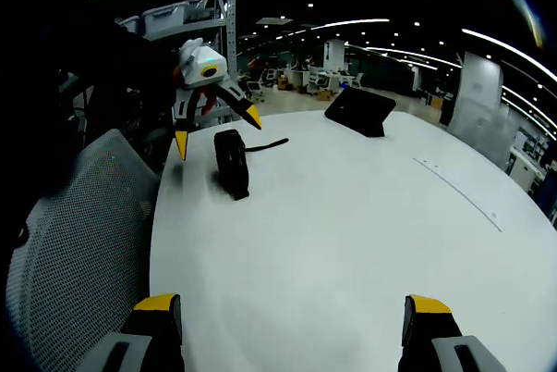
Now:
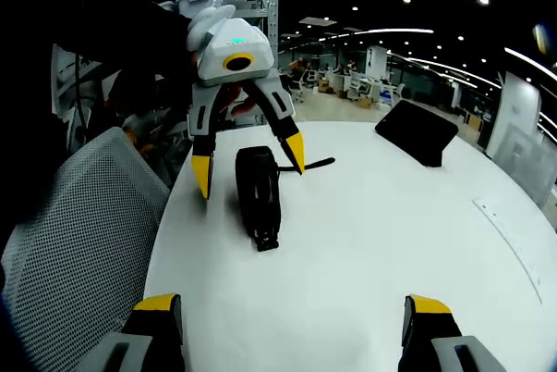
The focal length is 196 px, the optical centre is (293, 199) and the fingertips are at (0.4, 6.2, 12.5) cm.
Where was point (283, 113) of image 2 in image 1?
[239, 97]
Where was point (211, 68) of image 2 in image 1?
[194, 75]
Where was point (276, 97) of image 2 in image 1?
[234, 90]
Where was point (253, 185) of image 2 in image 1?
[227, 153]
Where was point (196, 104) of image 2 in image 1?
[178, 100]
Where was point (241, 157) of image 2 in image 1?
[218, 138]
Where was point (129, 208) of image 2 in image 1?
[129, 192]
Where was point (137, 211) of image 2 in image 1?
[135, 194]
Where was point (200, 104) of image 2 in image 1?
[181, 100]
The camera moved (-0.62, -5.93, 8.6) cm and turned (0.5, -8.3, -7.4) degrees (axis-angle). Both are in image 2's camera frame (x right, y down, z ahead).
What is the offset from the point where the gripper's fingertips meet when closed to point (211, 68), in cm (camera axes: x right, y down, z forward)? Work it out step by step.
In image 1: (194, 75)
Lens distortion: too large to triangulate
Depth by eye ≈ 13.6 cm
Right of the camera ≈ -7.4 cm
Down from the camera ≈ -11.9 cm
Offset = (right, down, depth) − fingertips = (-7.4, -11.9, 13.6) − (0.4, 6.2, 12.5) = (-7.8, -18.1, 1.1) cm
Between the fingers? no
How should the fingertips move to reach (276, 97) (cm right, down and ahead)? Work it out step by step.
In image 1: (234, 90)
Lens distortion: too large to triangulate
Depth by eye ≈ 19.4 cm
Right of the camera ≈ -1.8 cm
Down from the camera ≈ -11.2 cm
Offset = (right, down, depth) − fingertips = (-1.8, -11.2, 19.4) − (0.4, 6.2, 12.5) = (-2.2, -17.4, 6.9) cm
Between the fingers? no
